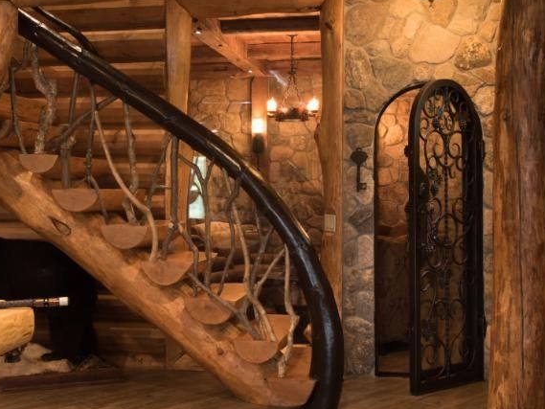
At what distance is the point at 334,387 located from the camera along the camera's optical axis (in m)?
5.30

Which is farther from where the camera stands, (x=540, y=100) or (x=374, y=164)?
(x=374, y=164)

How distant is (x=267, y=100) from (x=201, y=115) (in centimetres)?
104

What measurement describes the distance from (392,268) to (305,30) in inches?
110

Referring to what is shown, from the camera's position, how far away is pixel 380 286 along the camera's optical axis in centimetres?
779

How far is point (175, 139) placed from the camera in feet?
18.1

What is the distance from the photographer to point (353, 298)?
663 cm

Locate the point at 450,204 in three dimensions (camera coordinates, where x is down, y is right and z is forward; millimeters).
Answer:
(-1, 1420, 7220)

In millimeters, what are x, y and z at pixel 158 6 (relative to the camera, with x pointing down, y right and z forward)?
(-1546, -889, 6868)

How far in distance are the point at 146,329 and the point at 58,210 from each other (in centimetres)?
160

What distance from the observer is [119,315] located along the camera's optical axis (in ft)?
23.1

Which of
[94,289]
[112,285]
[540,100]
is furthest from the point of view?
[94,289]

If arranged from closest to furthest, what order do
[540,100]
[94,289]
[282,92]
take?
[540,100] < [94,289] < [282,92]

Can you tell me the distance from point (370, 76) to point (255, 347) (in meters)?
2.35

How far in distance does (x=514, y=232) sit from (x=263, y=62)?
774 cm

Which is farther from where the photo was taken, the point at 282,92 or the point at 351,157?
the point at 282,92

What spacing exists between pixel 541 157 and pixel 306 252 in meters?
1.43

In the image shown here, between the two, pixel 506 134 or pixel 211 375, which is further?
pixel 211 375

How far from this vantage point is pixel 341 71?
21.7 ft

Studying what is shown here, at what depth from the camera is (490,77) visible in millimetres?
6513

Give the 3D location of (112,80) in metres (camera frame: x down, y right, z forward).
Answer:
(-0.77, -1.00, 5.48)

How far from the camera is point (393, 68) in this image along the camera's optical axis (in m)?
6.58

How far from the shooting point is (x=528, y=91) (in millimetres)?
4719
